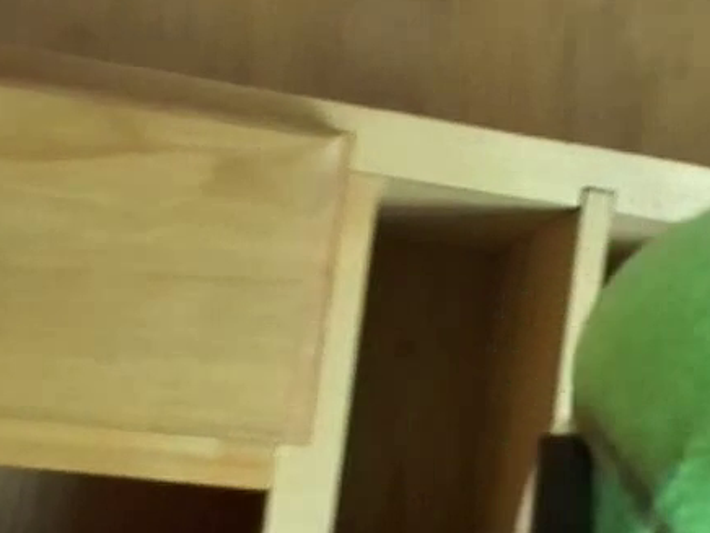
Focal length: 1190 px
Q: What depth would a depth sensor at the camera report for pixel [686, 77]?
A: 48.3 cm
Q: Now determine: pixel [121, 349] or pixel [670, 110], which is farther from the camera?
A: pixel [670, 110]
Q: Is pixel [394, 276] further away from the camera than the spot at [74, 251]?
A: yep
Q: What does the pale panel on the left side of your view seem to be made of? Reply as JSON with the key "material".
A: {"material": "wood"}
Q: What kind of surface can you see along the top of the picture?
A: It is a plain brown surface that looks like wood.
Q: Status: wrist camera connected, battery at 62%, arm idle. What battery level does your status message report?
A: 62%
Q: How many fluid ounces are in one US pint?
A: 16 fluid ounces
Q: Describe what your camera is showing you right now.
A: I see a light wooden unit with a flat panel on the left and open, shadowed compartments beside and below it. A rounded green object and a small black part show at the right edge, and a brown surface runs along the top. The picture is somewhat blurry.
